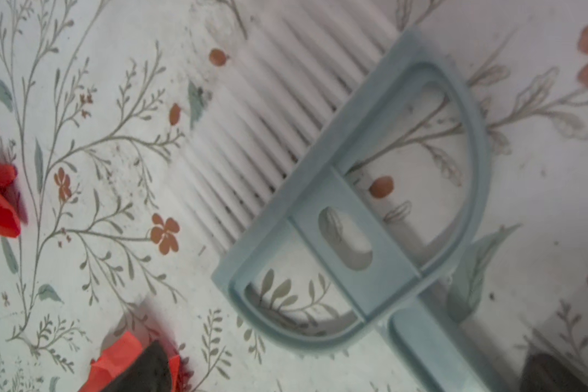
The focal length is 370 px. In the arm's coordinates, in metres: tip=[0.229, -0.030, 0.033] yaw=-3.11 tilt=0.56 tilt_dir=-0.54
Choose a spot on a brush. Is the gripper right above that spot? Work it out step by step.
Brush: pixel (326, 193)
Going straight down, the gripper lands at: (378, 329)
Offset right in the image ≈ -0.017 m
Offset up in the image ≈ 0.039 m
Image right, in the arm's axes = (cos(yaw), sin(yaw)) = (cos(-3.11), sin(-3.11)) = (-1.000, -0.032)
Image up, in the arm's axes = (-sin(yaw), cos(yaw)) = (0.032, -1.000)
Move = offset right * image right + offset up * image up = -0.017 * (-1.000, -0.032) + 0.039 * (0.032, -1.000) = (0.018, -0.038) m
Target = tip + move = (0.229, -0.030) + (0.018, -0.038) = (0.247, -0.068) m
Distance to move = sqrt(0.018^2 + (-0.038)^2) = 0.042 m
Lined up (within 0.02 m)? 0.042 >= 0.02, so no
